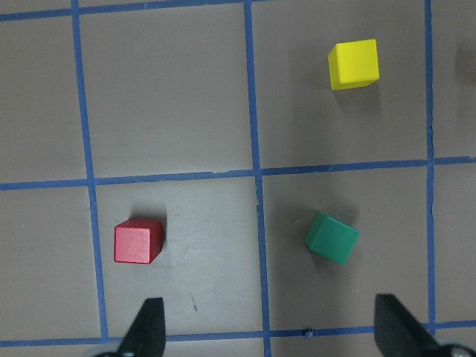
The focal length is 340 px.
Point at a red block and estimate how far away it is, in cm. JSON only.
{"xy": [137, 237], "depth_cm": 44.7}
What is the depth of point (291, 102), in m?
0.478
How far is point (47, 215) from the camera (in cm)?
49.9
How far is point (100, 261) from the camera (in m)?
0.504
